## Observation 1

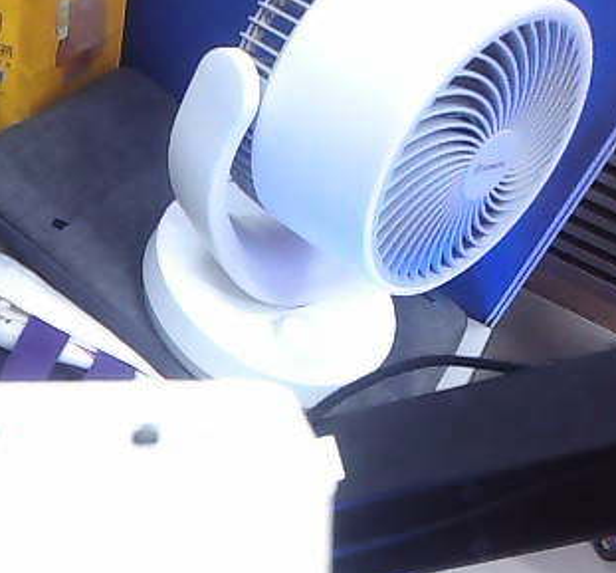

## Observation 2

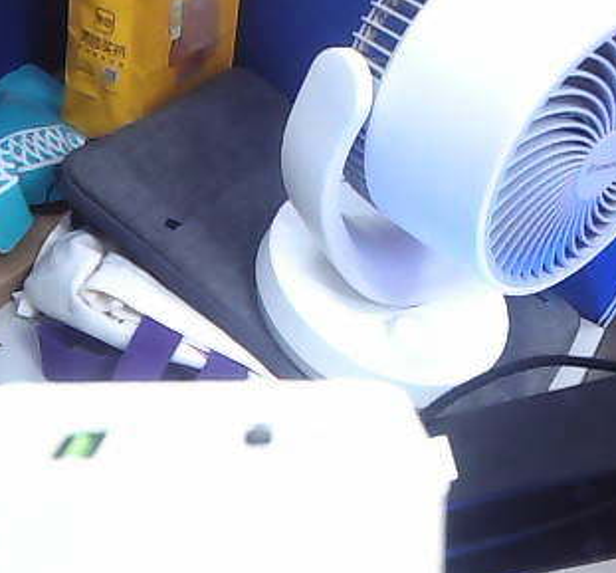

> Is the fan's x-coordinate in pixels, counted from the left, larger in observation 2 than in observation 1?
Yes.
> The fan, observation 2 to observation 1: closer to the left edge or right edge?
Left edge.
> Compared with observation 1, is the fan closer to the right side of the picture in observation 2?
Yes.
